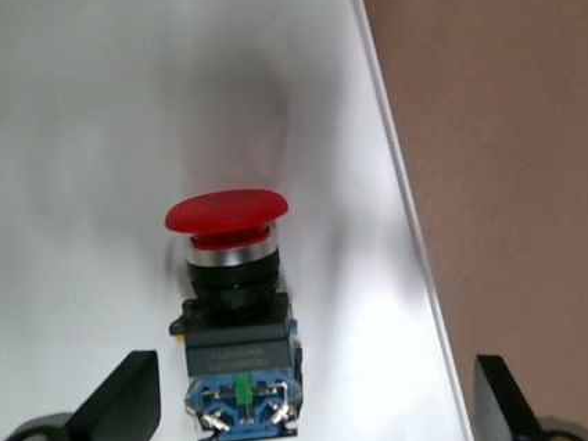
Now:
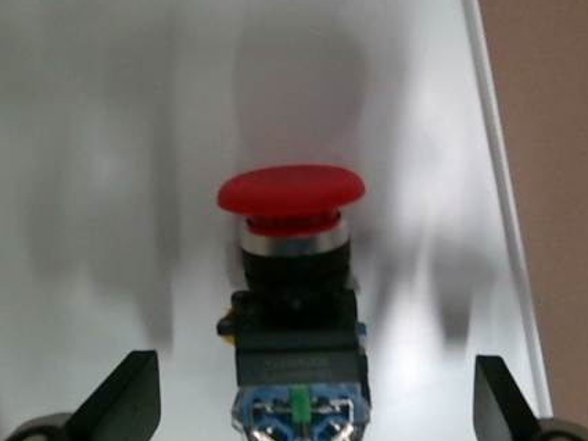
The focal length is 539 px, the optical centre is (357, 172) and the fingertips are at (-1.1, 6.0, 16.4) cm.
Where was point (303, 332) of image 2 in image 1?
[241, 328]
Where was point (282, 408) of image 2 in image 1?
[227, 393]
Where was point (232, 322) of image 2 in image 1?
[182, 324]
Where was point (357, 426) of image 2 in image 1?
[292, 404]
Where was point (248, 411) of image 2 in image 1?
[199, 398]
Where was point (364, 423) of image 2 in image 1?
[297, 402]
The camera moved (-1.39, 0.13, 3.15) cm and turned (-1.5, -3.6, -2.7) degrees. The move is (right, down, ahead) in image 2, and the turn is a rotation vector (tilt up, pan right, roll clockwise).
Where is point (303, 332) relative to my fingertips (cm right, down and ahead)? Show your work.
Match in image 1: (241, 328)
Lens distortion: small
With the camera's turn undone = (241, 328) rotated by (1.5, 3.6, 2.7) degrees = (270, 306)
Disparity in x = 270 - 303 = -33 px
Pixels from centre = 270 - 357 = -87 px
Depth = (focal length × move right - pixels from centre × move ahead) / disparity = (539 × (-1.39) - (-87) × 3.15) / (-33) = (-749.21 - (-274.05)) / (-33) = -475.16 / (-33) = 14.4 cm
Right of the camera = (x - centre x) × depth / focal length = (303 - 357) × 14.4 / 539 = -1.4 cm
Down from the camera = (y - centre y) × depth / focal length = (332 - 172) × 14.4 / 539 = 4.3 cm
From the fingertips = (right, down, depth) - fingertips = (-1.4, 4.3, 14.4) - (-1.1, 6.0, 16.4) = (-0.3, -1.7, -2.0) cm
Between the fingers? no
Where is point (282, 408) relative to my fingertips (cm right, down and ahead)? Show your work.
Match in image 1: (227, 393)
Lens distortion: small
With the camera's turn undone = (227, 393) rotated by (1.5, 3.6, 2.7) degrees = (254, 368)
Disparity in y = 368 - 408 = -40 px
Pixels from centre = 368 - 172 = 196 px
Depth = (focal length × move down - pixels from centre × move ahead) / disparity = (539 × 0.13 - 196 × 3.15) / (-40) = (70.07 - 617.4) / (-40) = -547.33 / (-40) = 13.7 cm
Right of the camera = (x - centre x) × depth / focal length = (282 - 357) × 13.7 / 539 = -1.9 cm
Down from the camera = (y - centre y) × depth / focal length = (408 - 172) × 13.7 / 539 = 6.0 cm
From the fingertips = (right, down, depth) - fingertips = (-1.9, 6.0, 13.7) - (-1.1, 6.0, 16.4) = (-0.8, 0.0, -2.7) cm
Between the fingers? maybe
